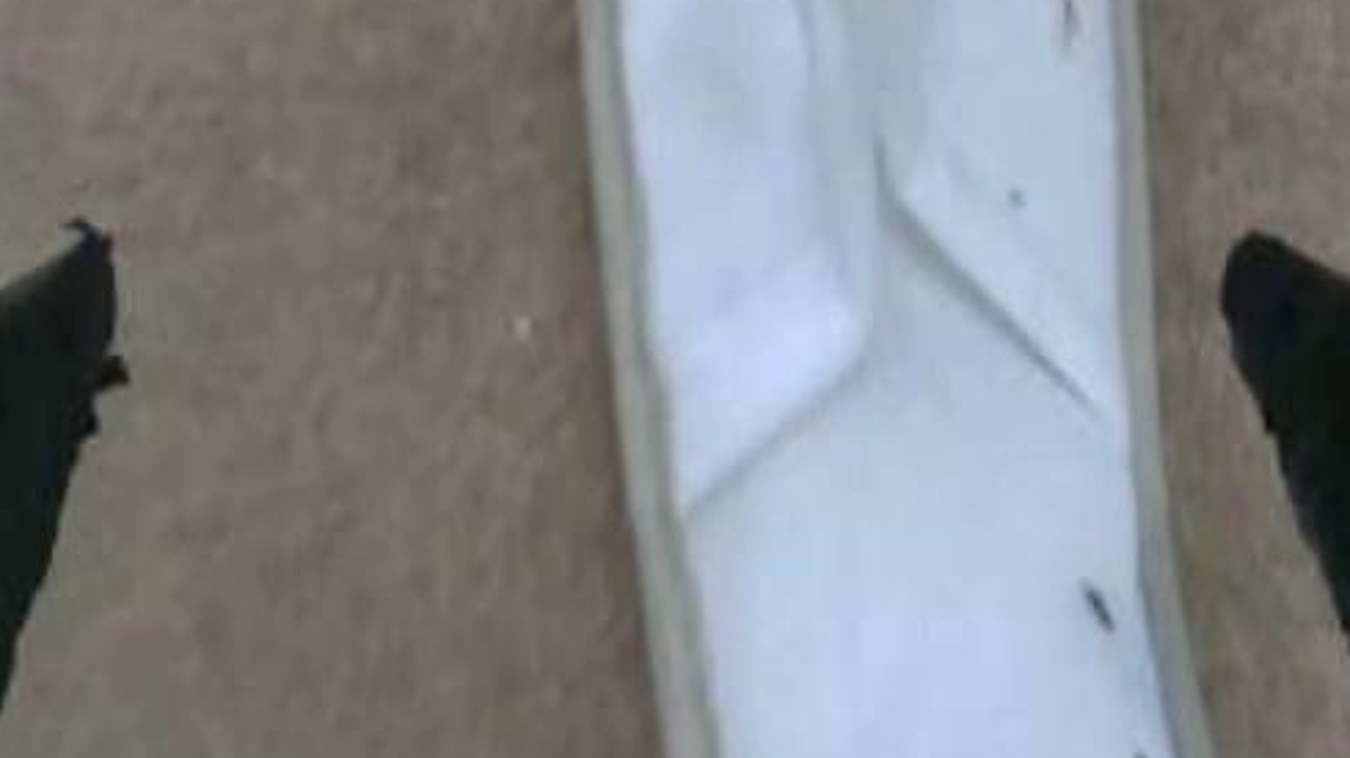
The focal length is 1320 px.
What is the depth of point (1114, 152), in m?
0.230
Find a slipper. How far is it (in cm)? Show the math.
Position in the image: (863, 86)
Edges: (615, 378), (1150, 307)
Apparent size = √((1150 - 615)² + (378 - 307)²) = 540 px
Physical size ≈ 9.2 cm
Depth = focal length · physical size / apparent size = 1320 · 9.2 / 540 = 22.5 cm
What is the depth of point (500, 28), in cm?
25.9
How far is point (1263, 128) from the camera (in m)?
0.257
